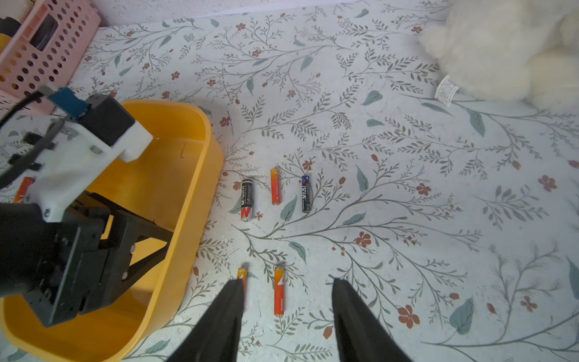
Question: Tell the distance of the fingers tips to the soft toy at pixel column 495, row 34. Write numbers in words.
Answer: two hundred ninety-eight millimetres

Question: How far in front of the tool tip does the dark blue-tipped battery at pixel column 306, row 198 sit along the gripper's pointing direction, ignoring sideways offset? Write numbers in words.
Answer: one hundred forty-five millimetres

Question: Compared with the jaws, is the dark blue-tipped battery at pixel column 306, row 198 on the left or the right?
Answer: right

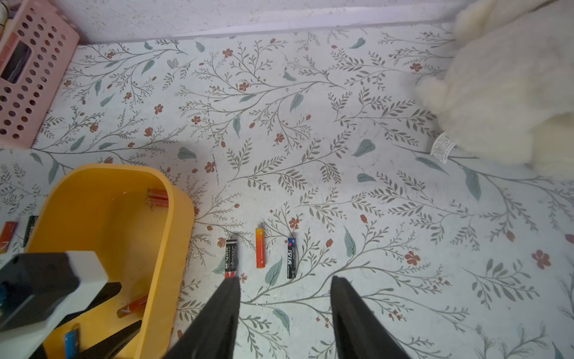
Question: Tell the distance of the fingers tips to the orange battery at pixel column 260, row 236. Write numbers in words.
Answer: one hundred fifty-seven millimetres

Question: How far in front of the tool tip does the shallow yellow-orange plastic storage box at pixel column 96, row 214 sit along the gripper's pointing direction, ignoring sideways offset? Write numbers in words.
Answer: one hundred sixty-one millimetres

Question: Compared with the jaws, is the shallow yellow-orange plastic storage box on the left or the right?
Answer: left

